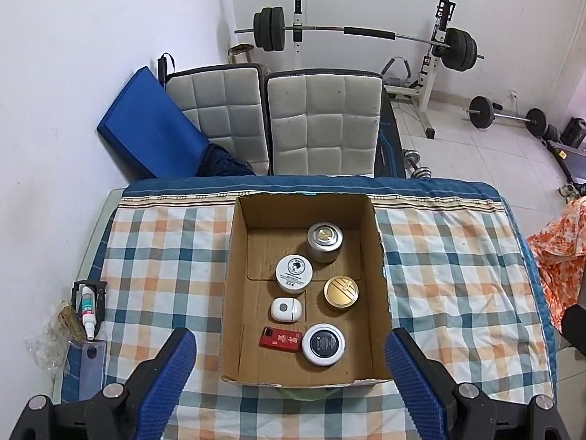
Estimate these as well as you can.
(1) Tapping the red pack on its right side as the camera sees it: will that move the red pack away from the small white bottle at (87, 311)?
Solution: no
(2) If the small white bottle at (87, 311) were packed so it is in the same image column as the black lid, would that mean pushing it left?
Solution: no
